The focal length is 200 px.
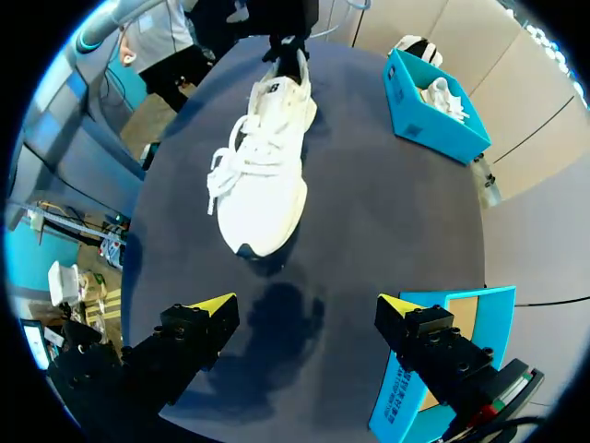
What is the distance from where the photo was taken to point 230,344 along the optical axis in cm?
30.3

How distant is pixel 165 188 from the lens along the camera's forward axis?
0.36 meters

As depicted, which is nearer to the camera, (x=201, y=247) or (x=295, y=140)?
(x=295, y=140)

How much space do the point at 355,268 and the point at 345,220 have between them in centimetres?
9.7

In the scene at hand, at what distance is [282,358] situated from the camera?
307 millimetres

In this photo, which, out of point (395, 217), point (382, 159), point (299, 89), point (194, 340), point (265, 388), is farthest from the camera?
point (382, 159)

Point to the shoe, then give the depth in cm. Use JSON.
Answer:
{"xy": [266, 174], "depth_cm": 18.7}

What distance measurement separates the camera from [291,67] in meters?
0.20

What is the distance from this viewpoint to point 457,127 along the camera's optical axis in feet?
1.14

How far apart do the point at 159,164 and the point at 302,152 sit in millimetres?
377

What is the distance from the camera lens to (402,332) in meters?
0.08

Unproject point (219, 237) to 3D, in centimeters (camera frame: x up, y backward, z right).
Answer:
(-2.1, -35.1, -17.2)

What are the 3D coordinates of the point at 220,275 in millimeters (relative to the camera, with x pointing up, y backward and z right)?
(-92, -334, -166)

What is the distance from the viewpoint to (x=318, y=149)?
41.8cm

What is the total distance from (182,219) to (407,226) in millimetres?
491

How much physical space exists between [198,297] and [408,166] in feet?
1.86

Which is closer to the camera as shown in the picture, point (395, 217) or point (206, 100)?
point (395, 217)

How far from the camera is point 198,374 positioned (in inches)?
10.75
